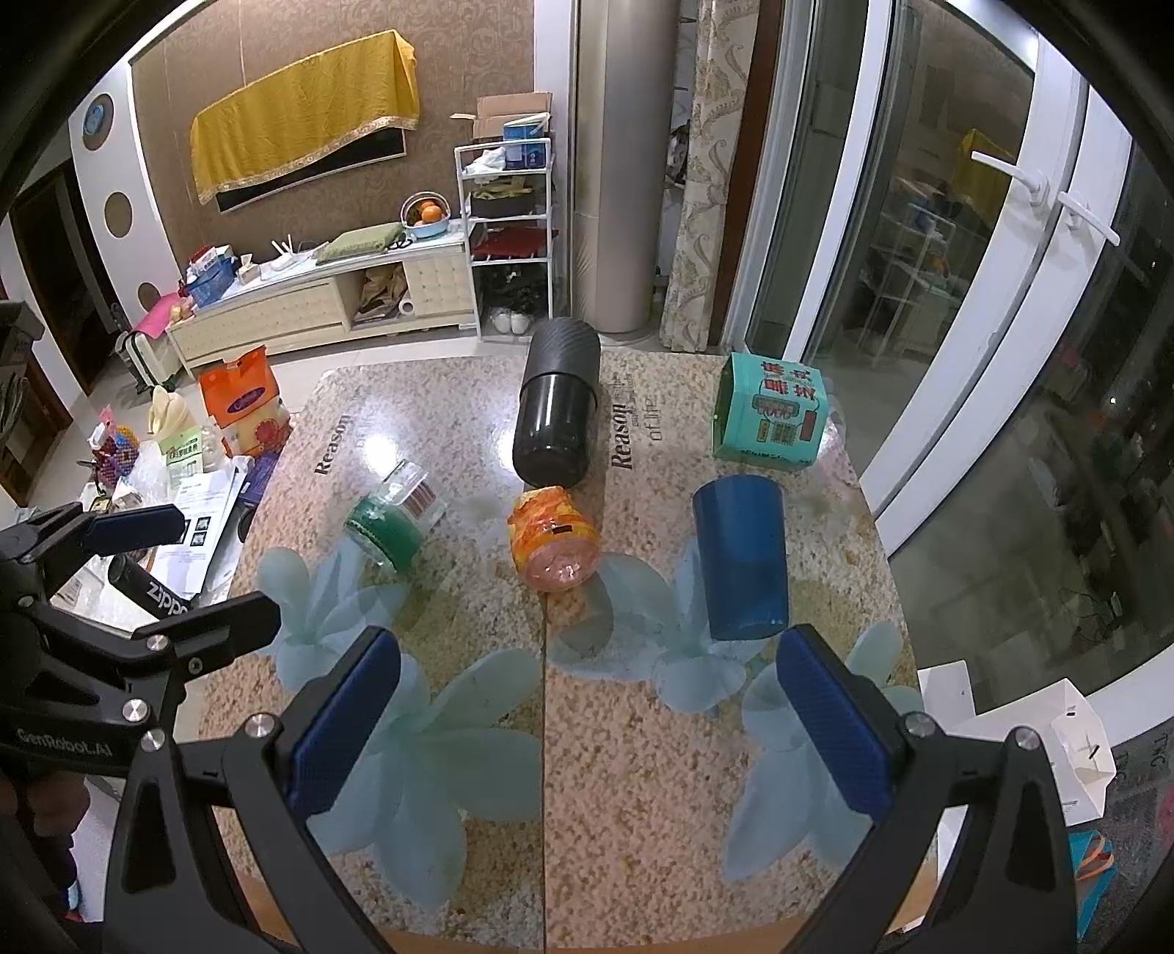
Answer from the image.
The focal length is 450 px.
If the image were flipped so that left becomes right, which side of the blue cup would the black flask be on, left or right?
Right.
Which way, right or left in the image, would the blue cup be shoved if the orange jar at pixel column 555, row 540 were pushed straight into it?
Right.
